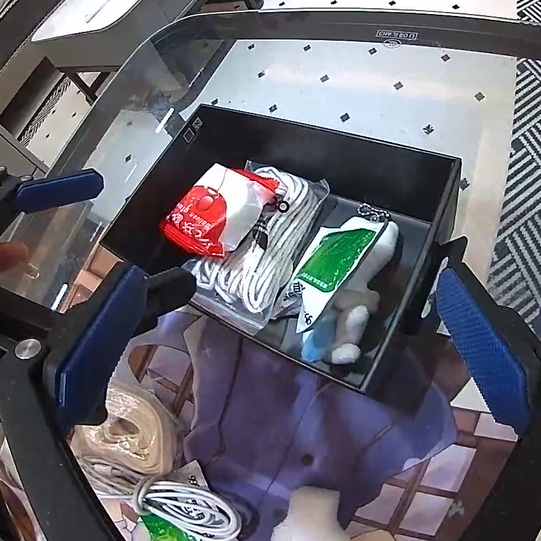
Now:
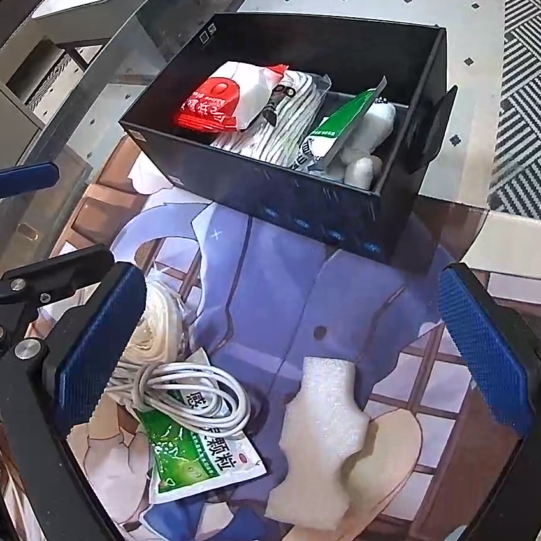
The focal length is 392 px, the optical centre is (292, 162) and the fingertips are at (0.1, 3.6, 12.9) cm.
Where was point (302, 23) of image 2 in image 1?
[298, 130]
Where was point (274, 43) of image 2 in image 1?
[267, 144]
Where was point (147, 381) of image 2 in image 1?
[145, 494]
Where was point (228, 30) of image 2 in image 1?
[215, 125]
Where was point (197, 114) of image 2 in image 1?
[182, 232]
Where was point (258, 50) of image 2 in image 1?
[249, 149]
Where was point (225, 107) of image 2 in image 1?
[210, 232]
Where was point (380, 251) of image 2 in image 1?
[370, 389]
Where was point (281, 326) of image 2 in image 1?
[272, 448]
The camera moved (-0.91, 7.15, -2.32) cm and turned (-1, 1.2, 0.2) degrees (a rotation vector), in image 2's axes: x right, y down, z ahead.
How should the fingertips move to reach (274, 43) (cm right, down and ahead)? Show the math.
Match in image 1: (267, 144)
Lens distortion: small
Without the rotation = (267, 144) rotated by (1, -1.2, -0.2) degrees = (259, 137)
Shift in y = 137 - 43 = 94 px
Pixels from centre = 137 - 162 = -25 px
Depth = (focal length * move down - pixels from centre * move ahead) / shift = (392 * 7.15 - (-25) * (-2.32)) / 94 = (2802.8 - 58) / 94 = 2744.8 / 94 = 29.2 cm
Right of the camera ~ -1.3 cm
Down from the camera ~ -9.2 cm
Offset = (right, down, depth) - fingertips = (-1.3, -9.2, 29.2) - (0.1, 3.6, 12.9) = (-1.4, -12.8, 16.3) cm
Would the fingertips close on that exact spot? no
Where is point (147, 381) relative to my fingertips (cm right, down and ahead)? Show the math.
Match in image 1: (145, 494)
Lens distortion: too large to triangulate
Depth ~ 17.8 cm
Right of the camera ~ -7.9 cm
Down from the camera ~ 11.8 cm
Offset = (right, down, depth) - fingertips = (-7.9, 11.8, 17.8) - (0.1, 3.6, 12.9) = (-8.0, 8.2, 4.9) cm
Would the fingertips close on that exact spot? no
